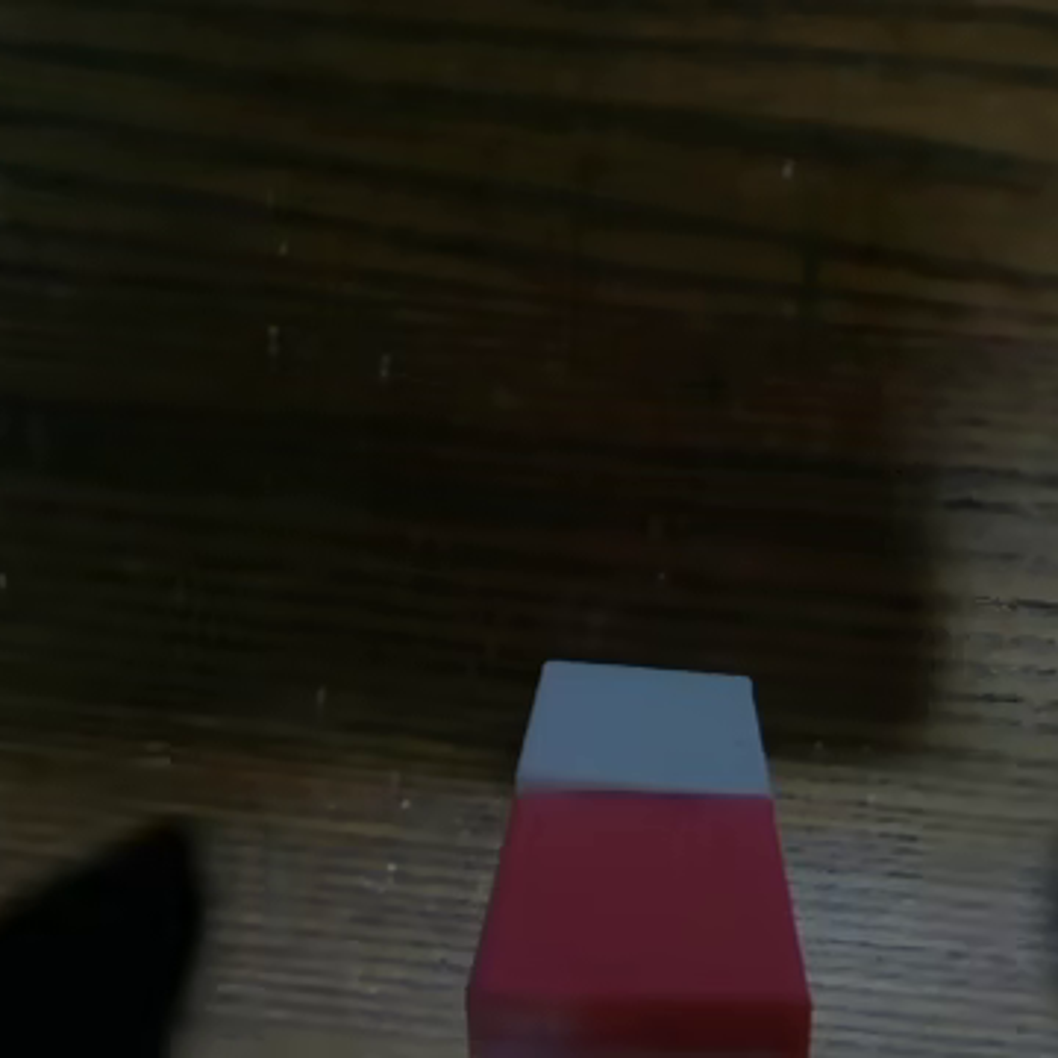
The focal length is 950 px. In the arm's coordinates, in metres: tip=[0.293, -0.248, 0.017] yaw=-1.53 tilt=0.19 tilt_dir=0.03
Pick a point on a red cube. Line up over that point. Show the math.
Red cube: at (642, 956)
Where the gripper would land: (629, 754)
Gap right in the picture ~ 0.001 m
Gap up in the picture ~ 0.009 m, after correcting for the viewing angle (in raw pixels, the point is below the landing spot)
Picture right, in the arm's axes = (cos(yaw), sin(yaw)) = (cos(-1.53), sin(-1.53)) = (0.041, -0.999)
Picture up, in the arm's axes = (-sin(yaw), cos(yaw)) = (0.999, 0.041)
Move = gap right * picture right + gap up * picture up = 0.001 * (0.041, -0.999) + 0.009 * (0.999, 0.041) = (0.009, -0.001) m
Target = tip + move = (0.293, -0.248) + (0.009, -0.001) = (0.302, -0.249) m
Length of the move = sqrt(0.009**2 + (-0.001)**2) = 0.009 m
Already lined up (within 0.02 m)? 0.009 < 0.02, so yes
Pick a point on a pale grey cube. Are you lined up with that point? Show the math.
Pale grey cube: at (642, 730)
Where the gripper would land: (629, 754)
Gap right in the picture ~ 0.001 m
Gap up in the picture ~ 0.011 m
Picture right, in the arm's axes = (cos(yaw), sin(yaw)) = (cos(-1.53), sin(-1.53)) = (0.041, -0.999)
Picture up, in the arm's axes = (-sin(yaw), cos(yaw)) = (0.999, 0.041)
Move = gap right * picture right + gap up * picture up = 0.001 * (0.041, -0.999) + 0.011 * (0.999, 0.041) = (0.011, -0.001) m
Target = tip + move = (0.293, -0.248) + (0.011, -0.001) = (0.304, -0.249) m
Length of the move = sqrt(0.011**2 + (-0.001)**2) = 0.011 m
Lined up (within 0.02 m)? 0.011 < 0.02, so yes
